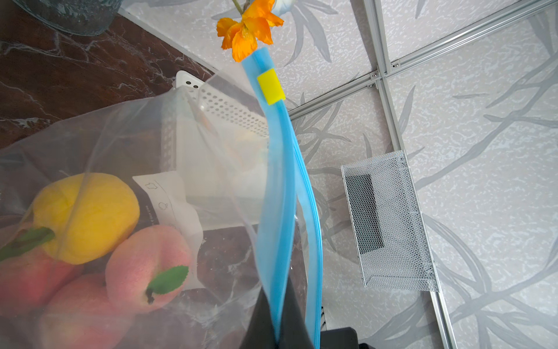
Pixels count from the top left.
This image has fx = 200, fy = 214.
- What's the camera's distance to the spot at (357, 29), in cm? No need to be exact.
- Approximately 52 cm.
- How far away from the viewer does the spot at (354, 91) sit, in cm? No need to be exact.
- Approximately 73 cm.
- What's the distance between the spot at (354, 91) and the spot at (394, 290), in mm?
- Approximately 649 mm.
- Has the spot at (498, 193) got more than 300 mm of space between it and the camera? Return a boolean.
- True
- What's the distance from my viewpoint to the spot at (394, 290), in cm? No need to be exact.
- Approximately 62 cm.
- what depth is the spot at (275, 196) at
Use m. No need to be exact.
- Approximately 0.07 m.
